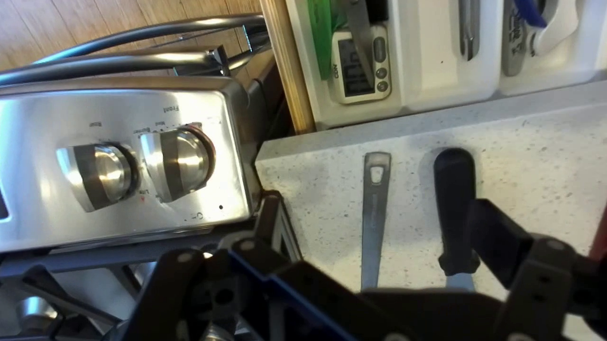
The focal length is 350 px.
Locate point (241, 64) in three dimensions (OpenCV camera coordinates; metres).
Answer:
(-0.075, -0.127, 0.411)

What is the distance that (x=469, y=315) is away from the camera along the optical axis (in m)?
0.086

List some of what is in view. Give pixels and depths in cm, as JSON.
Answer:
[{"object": "steel ladle", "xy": [375, 217], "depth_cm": 30.4}]

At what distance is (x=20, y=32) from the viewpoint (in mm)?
1270

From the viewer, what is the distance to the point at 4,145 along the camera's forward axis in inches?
12.47

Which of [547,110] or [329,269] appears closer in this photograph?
[547,110]

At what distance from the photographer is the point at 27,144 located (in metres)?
0.318

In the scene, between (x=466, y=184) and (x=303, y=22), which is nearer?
(x=466, y=184)

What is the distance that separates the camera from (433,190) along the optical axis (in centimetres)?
28.7

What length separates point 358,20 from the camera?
34.9 cm

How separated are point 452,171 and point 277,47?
0.608 ft

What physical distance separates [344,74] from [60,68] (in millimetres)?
359

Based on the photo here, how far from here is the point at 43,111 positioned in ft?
1.018

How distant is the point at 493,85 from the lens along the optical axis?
0.349 metres

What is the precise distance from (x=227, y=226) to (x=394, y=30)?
0.801 ft

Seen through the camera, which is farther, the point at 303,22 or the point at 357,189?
the point at 303,22

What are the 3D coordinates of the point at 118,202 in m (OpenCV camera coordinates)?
(-0.161, 0.027, 0.300)

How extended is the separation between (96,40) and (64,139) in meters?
0.620
